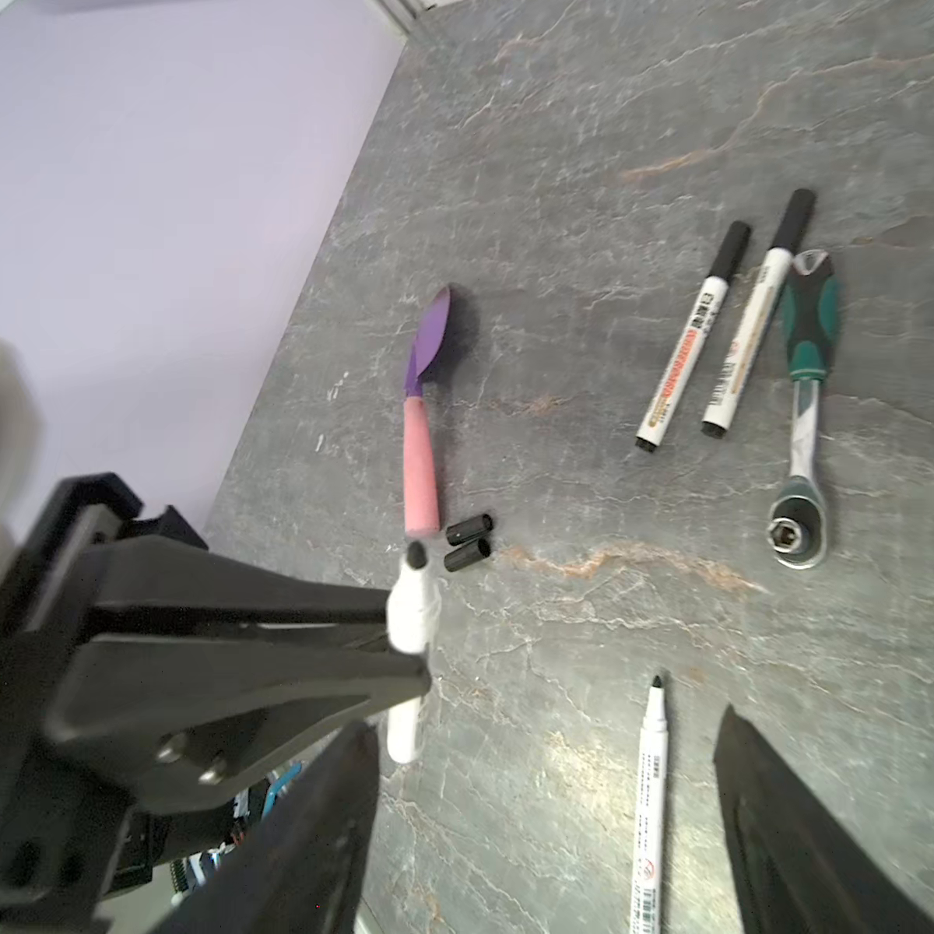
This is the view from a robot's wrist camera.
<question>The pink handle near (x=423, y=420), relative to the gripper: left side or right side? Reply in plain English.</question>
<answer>From what I can see, left.</answer>
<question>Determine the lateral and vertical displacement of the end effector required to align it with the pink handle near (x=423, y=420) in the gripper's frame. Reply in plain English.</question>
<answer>It's 9.6 cm left and 7.2 cm down in the gripper's frame.</answer>
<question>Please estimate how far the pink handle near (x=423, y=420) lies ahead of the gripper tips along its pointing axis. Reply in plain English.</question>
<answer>The pink handle near (x=423, y=420): 31.4 cm.</answer>
